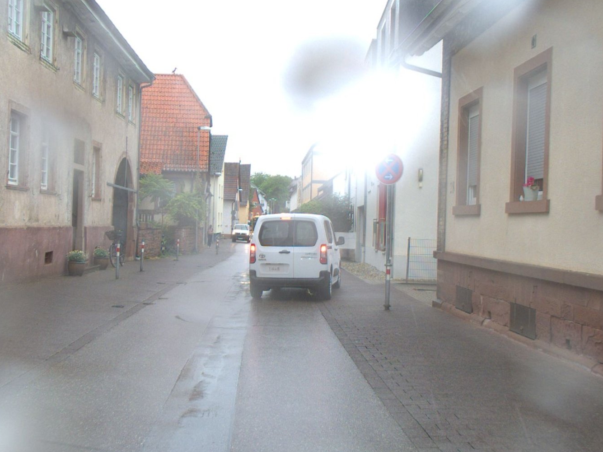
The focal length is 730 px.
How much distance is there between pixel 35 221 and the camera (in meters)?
16.2

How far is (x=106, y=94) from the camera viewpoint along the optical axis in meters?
23.3

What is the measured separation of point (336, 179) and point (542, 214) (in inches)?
1954

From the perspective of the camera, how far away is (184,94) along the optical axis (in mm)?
42839

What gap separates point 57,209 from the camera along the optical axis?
17966mm

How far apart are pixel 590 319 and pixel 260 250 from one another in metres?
8.15

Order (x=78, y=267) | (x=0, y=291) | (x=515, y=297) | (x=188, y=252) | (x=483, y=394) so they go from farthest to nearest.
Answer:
(x=188, y=252) > (x=78, y=267) > (x=0, y=291) > (x=515, y=297) > (x=483, y=394)

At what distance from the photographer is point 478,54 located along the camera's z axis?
1294 cm

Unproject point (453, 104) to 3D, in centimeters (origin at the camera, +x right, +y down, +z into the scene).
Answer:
(293, -224, 1427)

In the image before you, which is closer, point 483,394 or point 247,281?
point 483,394

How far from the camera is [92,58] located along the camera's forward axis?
69.5 ft

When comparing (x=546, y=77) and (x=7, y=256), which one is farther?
(x=7, y=256)

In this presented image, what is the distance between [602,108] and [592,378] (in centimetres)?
288

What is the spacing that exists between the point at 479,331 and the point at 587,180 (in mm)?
3291

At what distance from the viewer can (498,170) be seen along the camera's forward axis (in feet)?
38.5

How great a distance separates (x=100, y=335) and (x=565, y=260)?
6034 mm

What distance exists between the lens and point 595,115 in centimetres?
860

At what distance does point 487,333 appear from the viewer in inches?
432

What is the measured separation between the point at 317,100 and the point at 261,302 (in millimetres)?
4154

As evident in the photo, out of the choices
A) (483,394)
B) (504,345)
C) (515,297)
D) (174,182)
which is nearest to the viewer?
(483,394)

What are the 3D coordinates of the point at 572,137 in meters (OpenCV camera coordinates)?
(3.32, -1.04, 9.17)

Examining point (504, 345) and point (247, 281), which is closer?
point (504, 345)

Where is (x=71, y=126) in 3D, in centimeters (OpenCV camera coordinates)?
(-613, -253, 1910)
